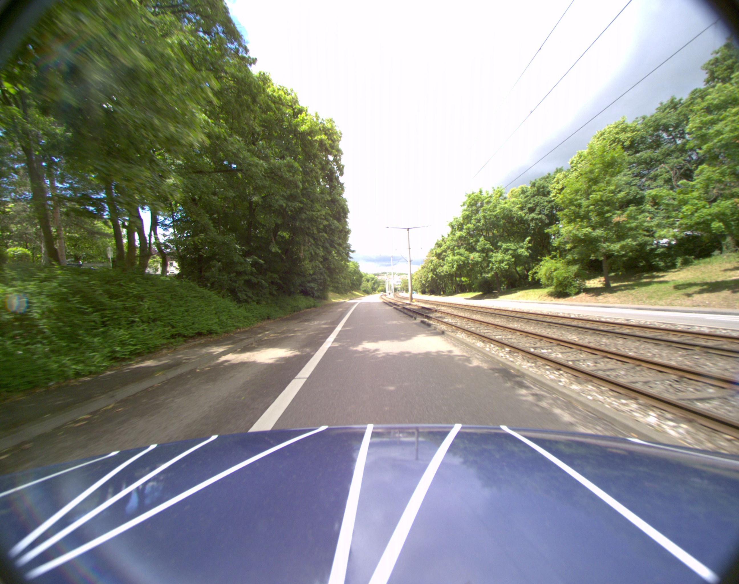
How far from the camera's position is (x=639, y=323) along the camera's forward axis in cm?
916

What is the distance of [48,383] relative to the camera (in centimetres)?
464

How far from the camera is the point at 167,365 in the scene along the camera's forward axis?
6.23m

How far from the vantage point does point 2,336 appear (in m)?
5.14

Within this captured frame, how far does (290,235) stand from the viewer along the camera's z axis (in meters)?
20.1

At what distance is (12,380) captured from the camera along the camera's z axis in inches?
171

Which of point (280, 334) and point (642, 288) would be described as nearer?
point (280, 334)

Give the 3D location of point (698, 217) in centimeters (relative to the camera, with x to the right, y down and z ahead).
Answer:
(1606, -380, 1271)

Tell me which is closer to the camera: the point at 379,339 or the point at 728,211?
the point at 379,339

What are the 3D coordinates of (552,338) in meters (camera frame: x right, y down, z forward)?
(5.72, 1.38, 8.18)

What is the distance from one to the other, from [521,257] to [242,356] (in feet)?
108

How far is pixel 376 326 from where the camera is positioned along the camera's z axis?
12.1 meters

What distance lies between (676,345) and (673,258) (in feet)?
89.7

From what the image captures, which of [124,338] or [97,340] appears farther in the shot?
[124,338]

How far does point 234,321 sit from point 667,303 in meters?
23.0

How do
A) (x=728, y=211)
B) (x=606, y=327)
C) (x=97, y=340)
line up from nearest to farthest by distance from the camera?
(x=97, y=340) → (x=606, y=327) → (x=728, y=211)

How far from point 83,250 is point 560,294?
58.2 m

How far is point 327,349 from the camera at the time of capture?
7.81 m

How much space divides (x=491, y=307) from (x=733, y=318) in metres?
10.4

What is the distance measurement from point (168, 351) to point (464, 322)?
1162 centimetres

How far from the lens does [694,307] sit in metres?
13.2

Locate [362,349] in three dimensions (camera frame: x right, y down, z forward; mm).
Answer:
(-250, 1607, 7617)

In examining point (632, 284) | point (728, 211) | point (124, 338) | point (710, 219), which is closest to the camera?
point (124, 338)
